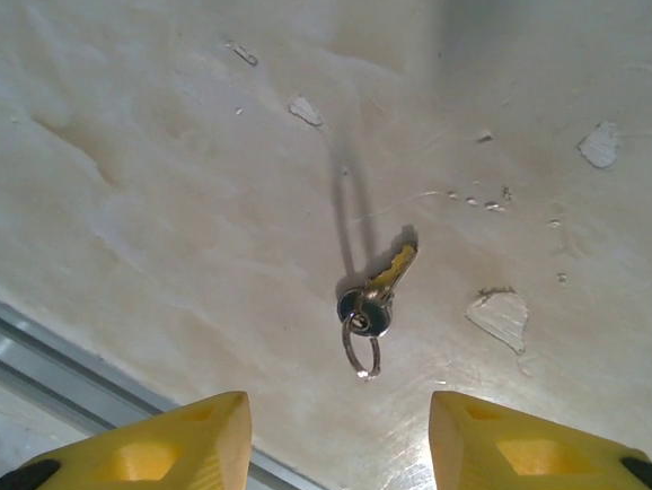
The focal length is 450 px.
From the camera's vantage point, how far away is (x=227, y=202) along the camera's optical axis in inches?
4.22

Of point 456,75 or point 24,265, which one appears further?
point 24,265

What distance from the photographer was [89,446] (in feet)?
0.225

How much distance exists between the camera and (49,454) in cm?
6.8

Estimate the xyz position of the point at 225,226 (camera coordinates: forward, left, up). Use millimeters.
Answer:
(111, 25, 5)

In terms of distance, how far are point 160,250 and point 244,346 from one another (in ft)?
0.121

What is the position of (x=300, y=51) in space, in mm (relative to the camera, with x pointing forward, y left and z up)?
(84, 5, 37)

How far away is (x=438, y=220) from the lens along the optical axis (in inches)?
3.64

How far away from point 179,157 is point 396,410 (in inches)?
3.52

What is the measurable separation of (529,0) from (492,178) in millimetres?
30

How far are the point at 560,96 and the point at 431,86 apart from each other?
0.071 ft

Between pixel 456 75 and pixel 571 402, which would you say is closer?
pixel 456 75

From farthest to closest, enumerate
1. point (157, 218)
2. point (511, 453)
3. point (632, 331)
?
point (157, 218) → point (632, 331) → point (511, 453)

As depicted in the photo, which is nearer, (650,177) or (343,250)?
(650,177)

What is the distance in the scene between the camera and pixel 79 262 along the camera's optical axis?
13.6 centimetres

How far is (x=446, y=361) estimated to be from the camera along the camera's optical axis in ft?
0.365

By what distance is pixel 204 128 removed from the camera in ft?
0.324

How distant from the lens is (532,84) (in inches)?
2.92

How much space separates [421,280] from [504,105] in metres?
0.042

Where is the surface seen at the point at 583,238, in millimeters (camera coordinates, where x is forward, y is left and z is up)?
(85, -50, 1)

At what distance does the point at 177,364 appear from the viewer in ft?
0.484

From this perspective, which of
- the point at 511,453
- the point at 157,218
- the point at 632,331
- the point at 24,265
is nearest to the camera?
the point at 511,453

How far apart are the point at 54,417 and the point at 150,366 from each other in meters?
0.082
